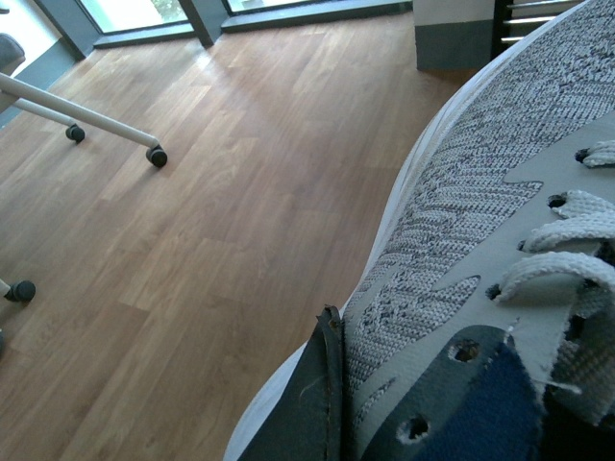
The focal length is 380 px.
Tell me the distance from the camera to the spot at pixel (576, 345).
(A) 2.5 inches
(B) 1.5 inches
(A) 2.5 inches

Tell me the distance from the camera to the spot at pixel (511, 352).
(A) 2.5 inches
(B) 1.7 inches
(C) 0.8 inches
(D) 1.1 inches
(A) 2.5 inches

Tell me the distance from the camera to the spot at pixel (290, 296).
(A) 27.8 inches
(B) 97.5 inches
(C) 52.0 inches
(A) 27.8 inches

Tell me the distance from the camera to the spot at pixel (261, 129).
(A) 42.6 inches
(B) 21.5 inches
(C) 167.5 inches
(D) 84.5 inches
(A) 42.6 inches

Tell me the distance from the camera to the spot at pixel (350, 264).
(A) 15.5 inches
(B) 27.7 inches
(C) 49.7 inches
(B) 27.7 inches

